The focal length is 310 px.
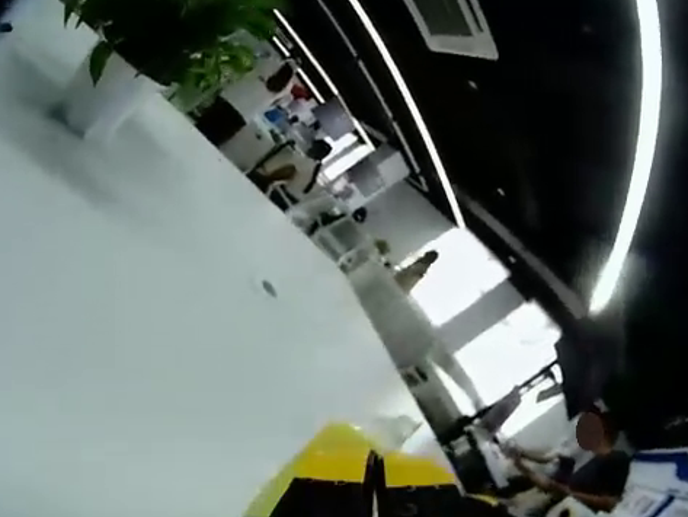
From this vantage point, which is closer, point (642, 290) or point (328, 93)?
point (642, 290)

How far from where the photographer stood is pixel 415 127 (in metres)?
5.16

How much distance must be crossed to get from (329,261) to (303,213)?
1655 millimetres

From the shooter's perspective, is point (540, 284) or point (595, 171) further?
point (540, 284)

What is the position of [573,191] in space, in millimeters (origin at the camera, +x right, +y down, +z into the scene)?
(2311, -798, 2485)

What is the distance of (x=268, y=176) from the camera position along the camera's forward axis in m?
2.80

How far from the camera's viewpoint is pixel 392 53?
3344 mm

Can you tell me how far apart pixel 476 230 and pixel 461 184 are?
109.4 centimetres

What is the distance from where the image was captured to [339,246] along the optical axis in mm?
3424

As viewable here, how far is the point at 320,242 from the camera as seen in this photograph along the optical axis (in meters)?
3.35

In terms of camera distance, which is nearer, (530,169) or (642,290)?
(642,290)

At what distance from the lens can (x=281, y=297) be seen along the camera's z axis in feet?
2.01

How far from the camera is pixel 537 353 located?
4020 mm

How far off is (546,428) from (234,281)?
4580 mm

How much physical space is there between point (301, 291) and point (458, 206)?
5.27 m

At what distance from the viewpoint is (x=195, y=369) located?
0.915 ft

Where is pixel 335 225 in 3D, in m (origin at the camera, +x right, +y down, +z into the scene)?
(-0.096, -0.360, 3.313)

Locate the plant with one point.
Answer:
(172, 2)
